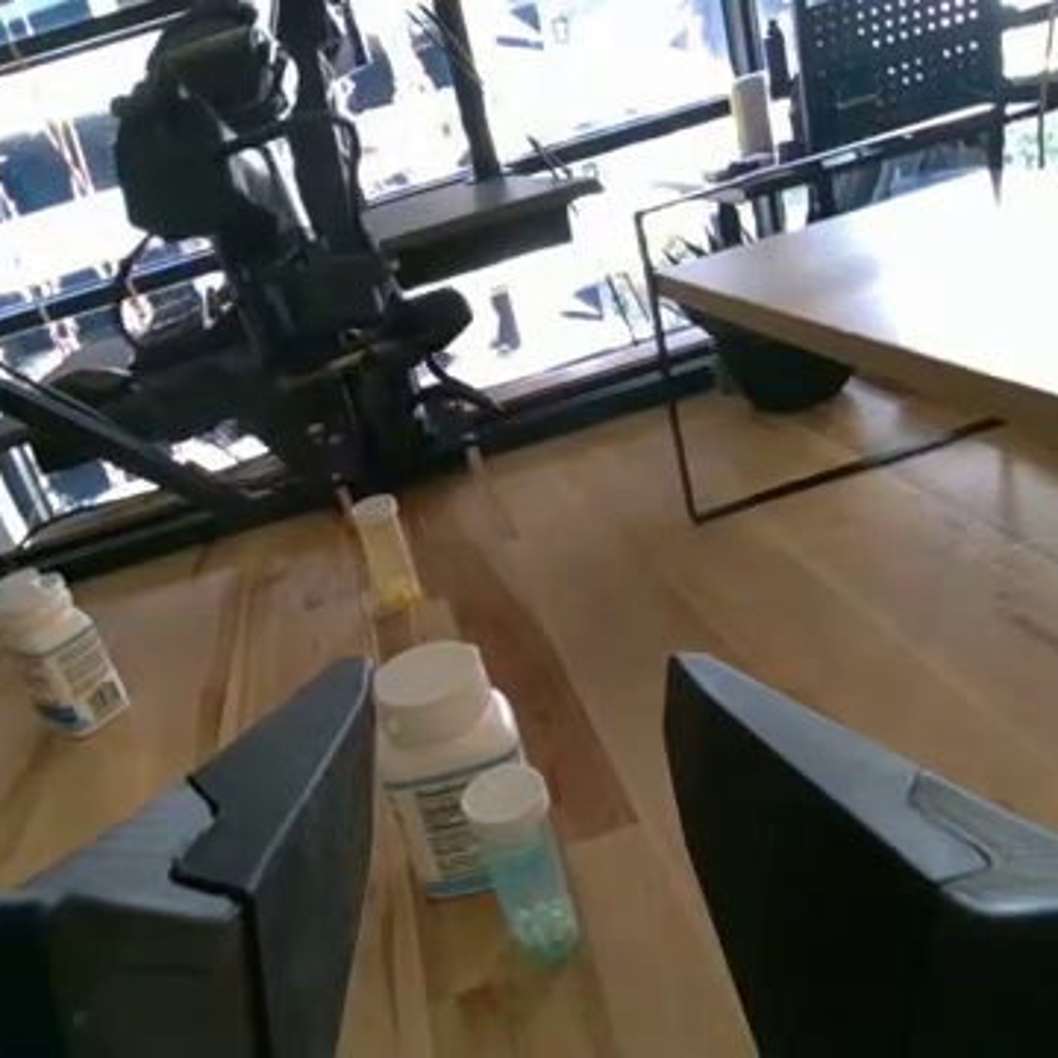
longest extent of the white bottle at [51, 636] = 94 mm
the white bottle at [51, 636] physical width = 40 mm
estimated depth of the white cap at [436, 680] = 319 mm
